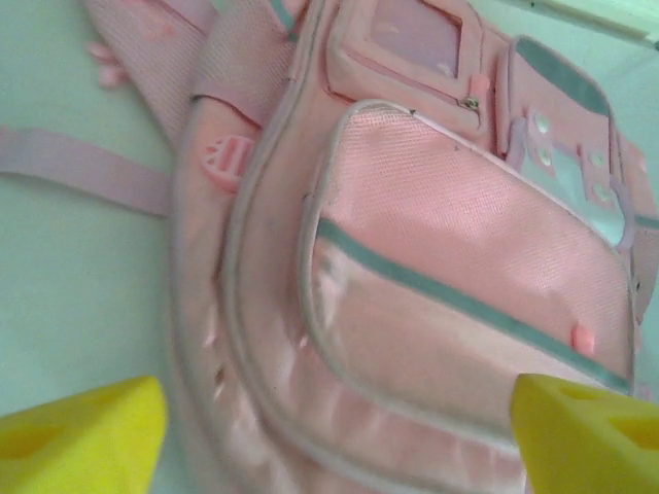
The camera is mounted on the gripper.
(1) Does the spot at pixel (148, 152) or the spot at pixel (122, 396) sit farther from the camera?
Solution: the spot at pixel (148, 152)
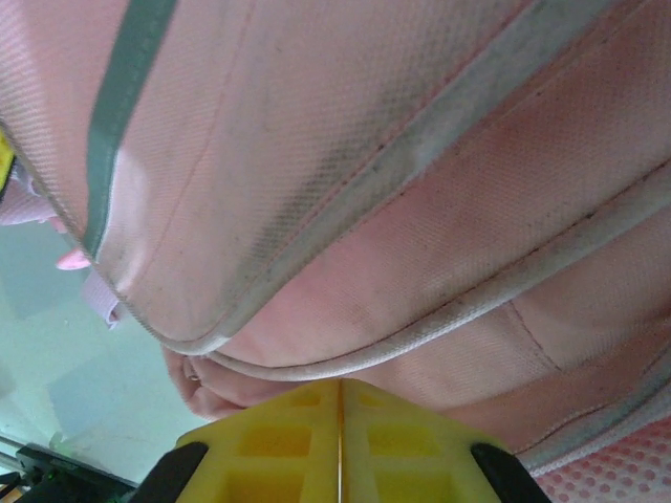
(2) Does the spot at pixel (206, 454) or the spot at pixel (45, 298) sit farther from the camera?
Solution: the spot at pixel (45, 298)
